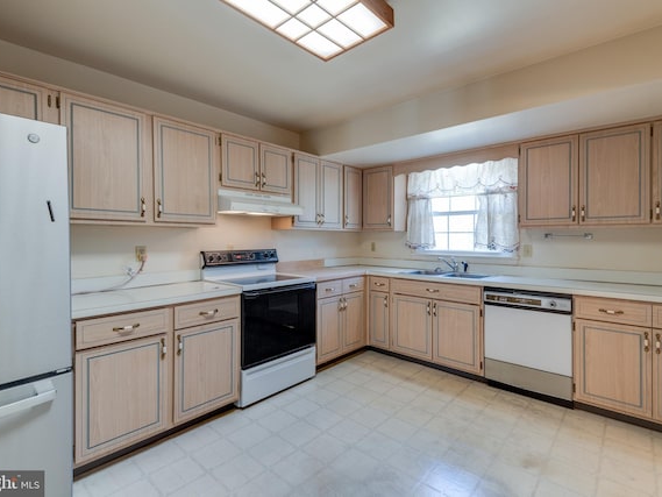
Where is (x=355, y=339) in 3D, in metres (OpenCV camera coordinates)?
(0.27, 0.99, 3.53)

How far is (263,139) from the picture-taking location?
11.3 feet

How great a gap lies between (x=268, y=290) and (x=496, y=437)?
74.7 inches

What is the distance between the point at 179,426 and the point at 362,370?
1.64m

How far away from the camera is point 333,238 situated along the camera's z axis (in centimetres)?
417

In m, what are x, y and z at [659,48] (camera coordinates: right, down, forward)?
(1.84, -1.12, 1.77)

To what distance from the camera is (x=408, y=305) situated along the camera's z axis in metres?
3.29

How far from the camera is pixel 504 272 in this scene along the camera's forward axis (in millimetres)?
3200

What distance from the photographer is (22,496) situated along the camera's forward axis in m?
1.30

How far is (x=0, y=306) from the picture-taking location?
126 cm

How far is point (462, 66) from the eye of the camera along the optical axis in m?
2.25

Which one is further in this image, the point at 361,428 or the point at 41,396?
the point at 361,428

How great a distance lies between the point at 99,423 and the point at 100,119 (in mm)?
1786

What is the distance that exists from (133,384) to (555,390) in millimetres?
2968

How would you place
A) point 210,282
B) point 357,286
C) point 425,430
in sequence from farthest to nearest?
point 357,286
point 210,282
point 425,430

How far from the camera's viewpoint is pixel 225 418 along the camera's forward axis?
7.76 feet

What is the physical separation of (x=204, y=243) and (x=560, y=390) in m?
3.12

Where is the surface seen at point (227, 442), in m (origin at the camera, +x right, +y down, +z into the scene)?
(-0.66, 1.24, 2.07)

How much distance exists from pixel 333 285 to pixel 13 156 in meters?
2.46

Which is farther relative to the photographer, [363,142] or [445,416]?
[363,142]

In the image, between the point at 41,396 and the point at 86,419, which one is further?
the point at 86,419

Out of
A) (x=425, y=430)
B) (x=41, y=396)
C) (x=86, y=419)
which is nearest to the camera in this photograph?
(x=41, y=396)

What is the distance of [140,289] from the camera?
94.7 inches
